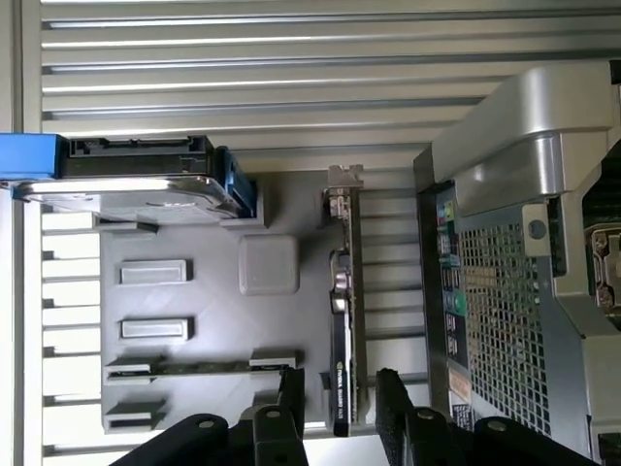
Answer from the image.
Between the spot at x=291, y=104 and the spot at x=512, y=257, the object deeper in the scene is the spot at x=291, y=104.
Looking through the camera, the spot at x=599, y=221 is about 314 millimetres away.
The spot at x=525, y=130 and the spot at x=309, y=321 differ in depth, and the closer of them is the spot at x=525, y=130.
Measured from the camera, the spot at x=184, y=70 is 335 millimetres away.
Looking through the camera, the spot at x=127, y=371 is about 288 millimetres away.
The distance separating the spot at x=512, y=257 and the spot at x=525, y=130 is roughly 71 millimetres.
The spot at x=127, y=371 lies at a distance from the spot at x=309, y=321 of about 145 millimetres.
